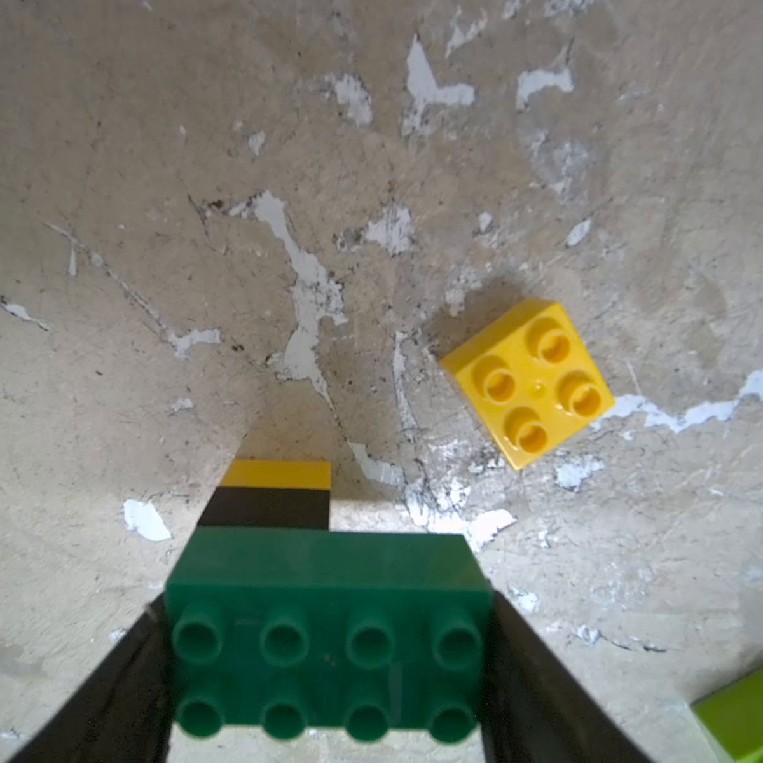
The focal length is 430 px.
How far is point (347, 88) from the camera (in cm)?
11.8
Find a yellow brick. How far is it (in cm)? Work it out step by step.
Location: (523, 369)
Opposite edges: (478, 415), (582, 344)
Apparent span = sqrt((582 - 478)^2 + (415 - 344)^2) = 126 px
Actual span: about 3.1 cm
Depth = focal length * actual span / apparent span = 430 * 3.1 / 126 = 10.6 cm
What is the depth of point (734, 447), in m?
0.137
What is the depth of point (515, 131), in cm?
12.0
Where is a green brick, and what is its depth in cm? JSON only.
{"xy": [332, 629], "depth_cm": 8.0}
